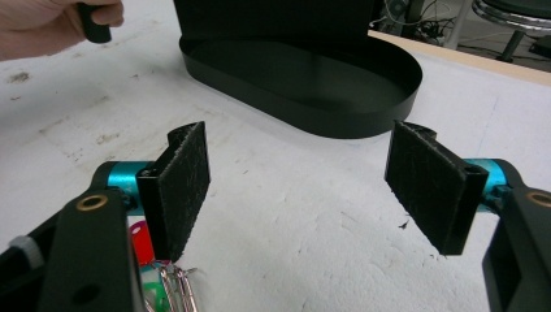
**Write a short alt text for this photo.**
A wrist-camera view of an open gripper above a pale, scuffed tabletop, with a black round-ended tray ahead and a hand at the upper left.

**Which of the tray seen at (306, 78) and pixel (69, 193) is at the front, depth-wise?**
Pixel (69, 193) is closer to the camera.

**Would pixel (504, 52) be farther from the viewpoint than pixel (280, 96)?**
Yes.

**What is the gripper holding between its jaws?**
Nothing; the jaws are open and empty.

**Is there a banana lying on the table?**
No, there isn't.

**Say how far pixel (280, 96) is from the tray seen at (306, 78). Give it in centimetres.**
8.5 cm or so.

